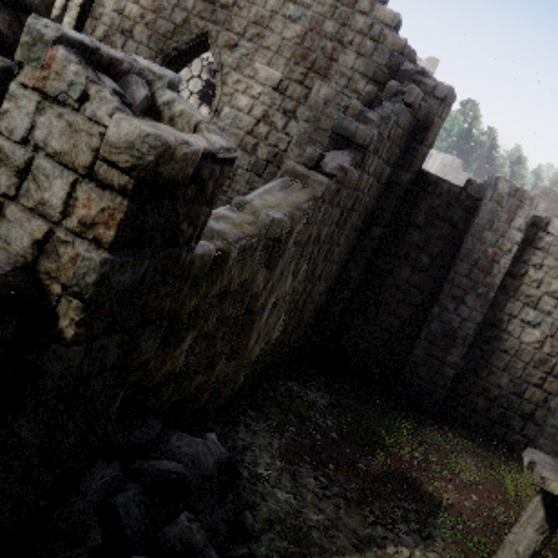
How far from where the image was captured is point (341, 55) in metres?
14.1

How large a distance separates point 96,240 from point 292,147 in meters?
10.3

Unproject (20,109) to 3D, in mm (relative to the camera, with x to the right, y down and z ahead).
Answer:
(-1971, -1337, 5032)

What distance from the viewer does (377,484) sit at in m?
9.93

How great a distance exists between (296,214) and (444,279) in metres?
6.59

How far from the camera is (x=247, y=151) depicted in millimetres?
15101

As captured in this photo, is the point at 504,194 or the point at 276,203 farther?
the point at 504,194

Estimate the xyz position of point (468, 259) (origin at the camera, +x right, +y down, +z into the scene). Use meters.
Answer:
(4.86, -0.50, 14.21)

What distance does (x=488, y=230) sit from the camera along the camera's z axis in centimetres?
1398

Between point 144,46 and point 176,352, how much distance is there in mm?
11111

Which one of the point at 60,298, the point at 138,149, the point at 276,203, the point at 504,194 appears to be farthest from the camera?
the point at 504,194

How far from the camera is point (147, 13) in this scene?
15.9 m

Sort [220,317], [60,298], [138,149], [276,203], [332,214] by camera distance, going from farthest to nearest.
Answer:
[332,214] → [276,203] → [220,317] → [60,298] → [138,149]

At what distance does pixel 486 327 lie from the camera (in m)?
14.8

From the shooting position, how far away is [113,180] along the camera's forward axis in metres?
4.78

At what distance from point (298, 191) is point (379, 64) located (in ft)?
18.9

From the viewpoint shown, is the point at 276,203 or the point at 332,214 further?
the point at 332,214

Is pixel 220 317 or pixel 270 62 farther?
pixel 270 62

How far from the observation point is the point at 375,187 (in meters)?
12.8

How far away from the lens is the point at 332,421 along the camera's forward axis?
12.1 m

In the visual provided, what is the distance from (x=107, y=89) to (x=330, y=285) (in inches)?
364

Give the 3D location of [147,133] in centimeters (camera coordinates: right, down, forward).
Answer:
(-94, -110, 462)

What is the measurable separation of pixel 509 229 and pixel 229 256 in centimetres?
887
